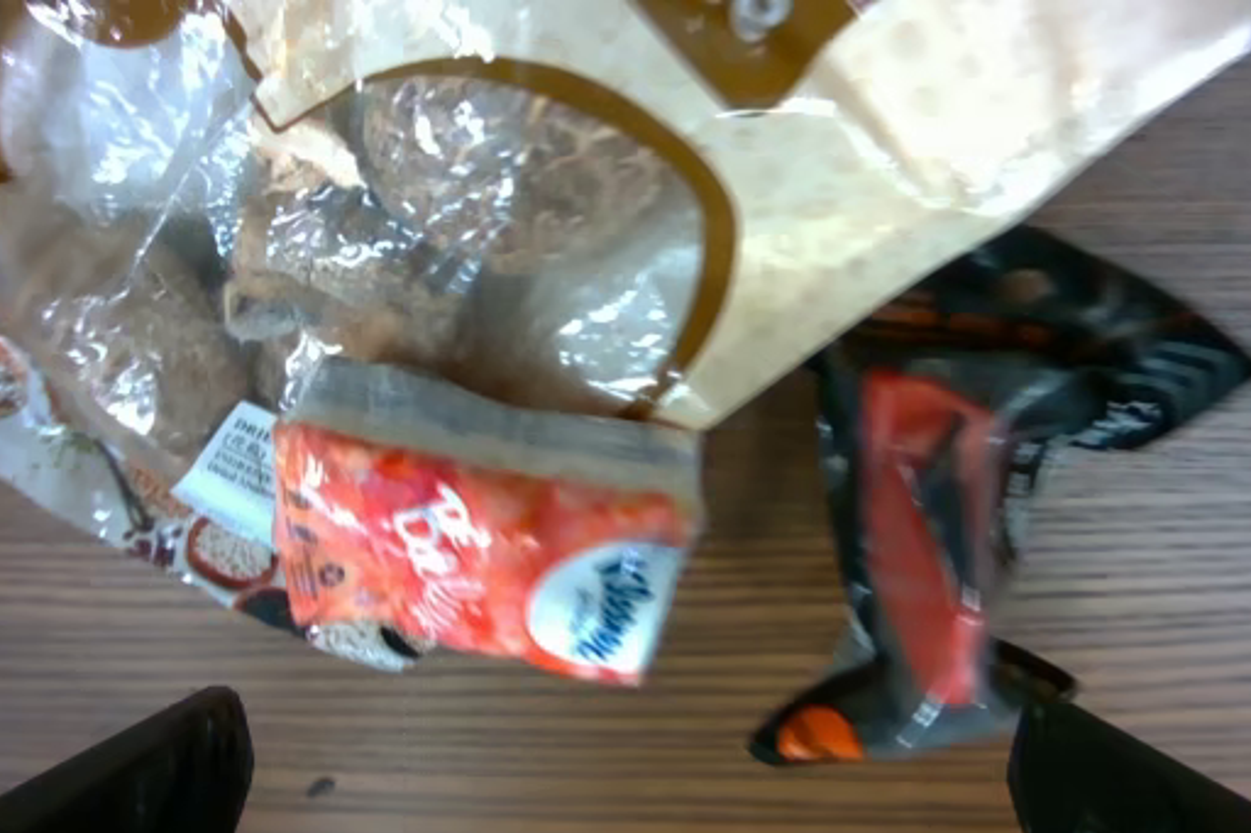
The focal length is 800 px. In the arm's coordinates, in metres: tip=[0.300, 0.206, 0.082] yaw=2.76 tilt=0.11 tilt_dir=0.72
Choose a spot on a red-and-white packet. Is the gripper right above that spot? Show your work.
Red-and-white packet: pixel (487, 523)
Going straight down, the gripper lands at: (642, 543)
Error right in the image ≈ -0.024 m
Error up in the image ≈ 0.003 m
Image right, in the arm's axes = (cos(yaw), sin(yaw)) = (cos(2.76), sin(2.76)) = (-0.928, 0.372)
Image up, in the arm's axes = (-sin(yaw), cos(yaw)) = (-0.372, -0.928)
Move = error right × image right + error up × image up = -0.024 × (-0.928, 0.372) + 0.003 × (-0.372, -0.928) = (0.021, -0.012) m
Target = tip + move = (0.300, 0.206) + (0.021, -0.012) = (0.321, 0.194) m
Length of the move = √(0.021² + (-0.012)²) = 0.024 m
Lined up (within 0.02 m)? 0.024 ≥ 0.02, so no
